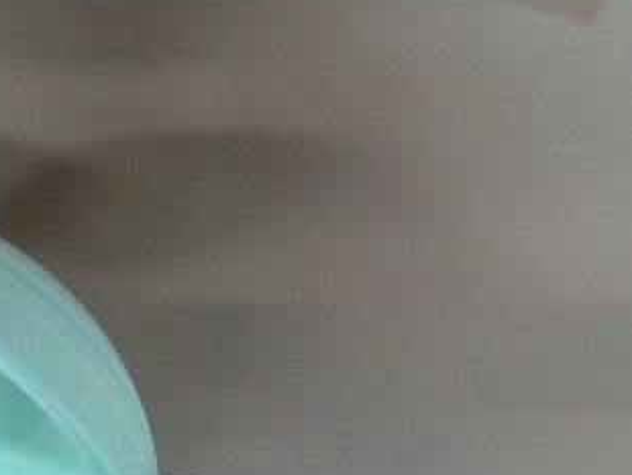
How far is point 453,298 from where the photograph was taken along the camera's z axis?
217 mm

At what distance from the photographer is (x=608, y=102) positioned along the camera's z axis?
7.64 inches

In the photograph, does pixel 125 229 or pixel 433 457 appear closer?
pixel 125 229

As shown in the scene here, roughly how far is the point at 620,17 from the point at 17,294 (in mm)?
144

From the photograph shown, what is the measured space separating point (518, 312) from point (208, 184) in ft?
0.295

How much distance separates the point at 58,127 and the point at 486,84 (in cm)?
10.4

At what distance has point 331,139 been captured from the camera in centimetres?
19.6

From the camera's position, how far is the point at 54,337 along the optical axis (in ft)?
0.404

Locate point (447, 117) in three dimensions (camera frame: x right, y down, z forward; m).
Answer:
(0.031, -0.029, 0.194)

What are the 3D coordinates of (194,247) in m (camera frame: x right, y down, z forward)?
(-0.032, 0.003, 0.208)

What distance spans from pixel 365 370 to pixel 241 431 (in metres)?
0.042

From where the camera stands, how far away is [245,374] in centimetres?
22.6

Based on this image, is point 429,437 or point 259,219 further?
point 429,437

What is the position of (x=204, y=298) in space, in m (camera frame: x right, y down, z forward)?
(-0.031, 0.017, 0.214)

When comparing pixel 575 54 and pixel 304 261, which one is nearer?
pixel 575 54

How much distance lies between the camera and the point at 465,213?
0.675 ft

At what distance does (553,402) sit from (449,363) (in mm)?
33

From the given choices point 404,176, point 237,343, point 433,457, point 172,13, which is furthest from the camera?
point 433,457

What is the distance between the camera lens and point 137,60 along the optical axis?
185 mm

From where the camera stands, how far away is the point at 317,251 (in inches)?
8.24

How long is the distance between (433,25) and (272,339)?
94 mm

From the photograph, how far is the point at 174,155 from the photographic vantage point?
196 mm

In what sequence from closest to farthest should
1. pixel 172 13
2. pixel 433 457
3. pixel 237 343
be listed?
1. pixel 172 13
2. pixel 237 343
3. pixel 433 457
